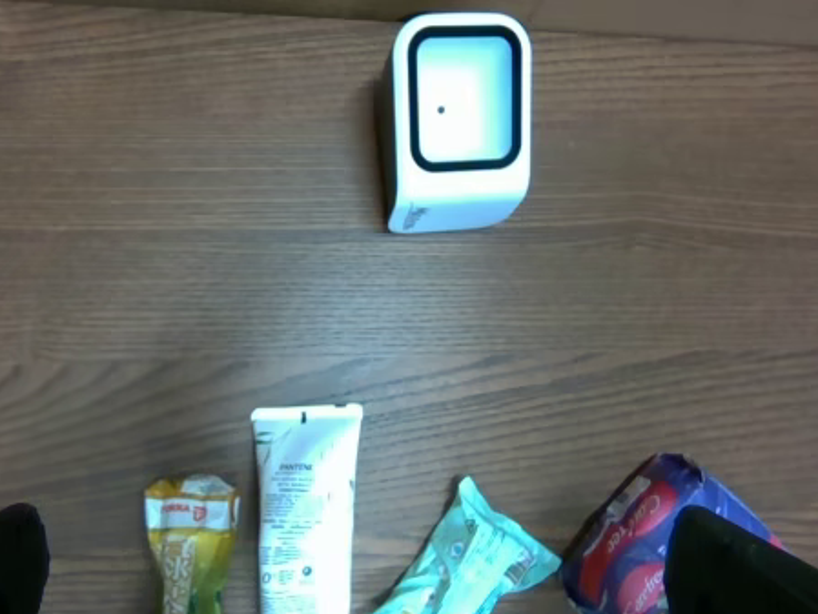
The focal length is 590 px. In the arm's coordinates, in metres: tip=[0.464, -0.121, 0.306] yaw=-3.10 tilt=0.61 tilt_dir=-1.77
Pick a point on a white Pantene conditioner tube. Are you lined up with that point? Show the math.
White Pantene conditioner tube: at (305, 436)
Going straight down, the gripper lands at: (271, 441)
Offset right in the picture ≈ 0.021 m
Offset up in the picture ≈ 0.004 m
Picture right, in the arm's axes = (cos(yaw), sin(yaw)) = (cos(-3.10), sin(-3.10)) = (-0.999, -0.042)
Picture up, in the arm's axes = (-sin(yaw), cos(yaw)) = (0.042, -0.999)
Move = offset right × picture right + offset up × picture up = 0.021 × (-0.999, -0.042) + 0.004 × (0.042, -0.999) = (-0.021, -0.005) m
New position = tip + move = (0.464, -0.121) + (-0.021, -0.005) = (0.443, -0.126) m
Length of the move = √((-0.021)² + (-0.005)²) = 0.022 m
Lined up (within 0.02 m)? 0.022 ≥ 0.02, so no
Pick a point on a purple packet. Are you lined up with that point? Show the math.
Purple packet: at (613, 563)
Going straight down, the gripper lands at: (271, 441)
Offset right in the picture ≈ 0.215 m
Offset up in the picture ≈ -0.076 m
Picture right, in the arm's axes = (cos(yaw), sin(yaw)) = (cos(-3.10), sin(-3.10)) = (-0.999, -0.042)
Picture up, in the arm's axes = (-sin(yaw), cos(yaw)) = (0.042, -0.999)
Move = offset right × picture right + offset up × picture up = 0.215 × (-0.999, -0.042) + (-0.076) × (0.042, -0.999) = (-0.218, 0.067) m
New position = tip + move = (0.464, -0.121) + (-0.218, 0.067) = (0.246, -0.054) m
Length of the move = √((-0.218)² + 0.067²) = 0.228 m
Lined up (within 0.02 m)? 0.228 ≥ 0.02, so no
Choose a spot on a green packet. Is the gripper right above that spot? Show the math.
Green packet: at (483, 562)
Going straight down, the gripper lands at: (271, 441)
Offset right in the picture ≈ 0.136 m
Offset up in the picture ≈ -0.076 m
Picture right, in the arm's axes = (cos(yaw), sin(yaw)) = (cos(-3.10), sin(-3.10)) = (-0.999, -0.042)
Picture up, in the arm's axes = (-sin(yaw), cos(yaw)) = (0.042, -0.999)
Move = offset right × picture right + offset up × picture up = 0.136 × (-0.999, -0.042) + (-0.076) × (0.042, -0.999) = (-0.139, 0.070) m
New position = tip + move = (0.464, -0.121) + (-0.139, 0.070) = (0.325, -0.051) m
Length of the move = √((-0.139)² + 0.070²) = 0.156 m
Lined up (within 0.02 m)? 0.156 ≥ 0.02, so no
